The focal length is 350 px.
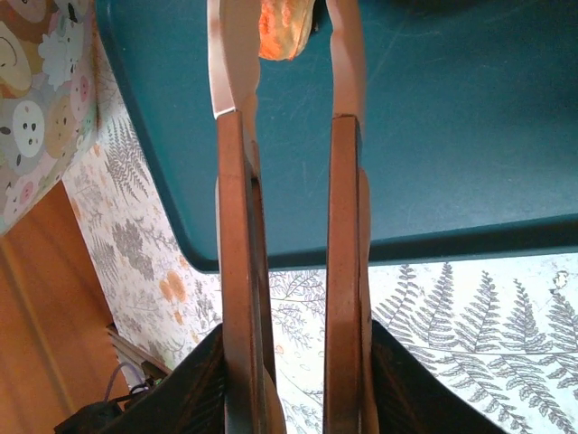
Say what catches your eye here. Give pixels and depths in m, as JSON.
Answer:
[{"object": "teal tray", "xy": [470, 136], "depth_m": 0.138}, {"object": "pastry", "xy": [284, 31], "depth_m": 0.150}]

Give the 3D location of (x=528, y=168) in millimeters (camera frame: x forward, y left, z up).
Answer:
(128, -88, 19)

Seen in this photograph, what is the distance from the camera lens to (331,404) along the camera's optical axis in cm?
7.4

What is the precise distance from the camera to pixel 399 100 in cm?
15.2

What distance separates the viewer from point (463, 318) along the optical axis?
6.70 inches

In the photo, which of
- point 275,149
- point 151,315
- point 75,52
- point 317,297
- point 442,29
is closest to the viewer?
point 442,29

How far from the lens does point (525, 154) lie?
127 millimetres

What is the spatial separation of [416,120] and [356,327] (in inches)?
4.20

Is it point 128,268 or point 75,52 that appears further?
point 128,268

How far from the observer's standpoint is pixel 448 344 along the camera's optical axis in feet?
0.593

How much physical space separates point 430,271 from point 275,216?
106mm

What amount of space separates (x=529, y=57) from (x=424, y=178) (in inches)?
2.27

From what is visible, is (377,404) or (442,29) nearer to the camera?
(377,404)

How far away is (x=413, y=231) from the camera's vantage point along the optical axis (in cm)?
17.0

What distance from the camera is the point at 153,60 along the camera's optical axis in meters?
0.287

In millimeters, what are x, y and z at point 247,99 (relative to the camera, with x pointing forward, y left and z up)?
(93, 11, 32)

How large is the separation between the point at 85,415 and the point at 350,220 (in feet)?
1.805

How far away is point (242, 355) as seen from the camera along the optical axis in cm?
7.6
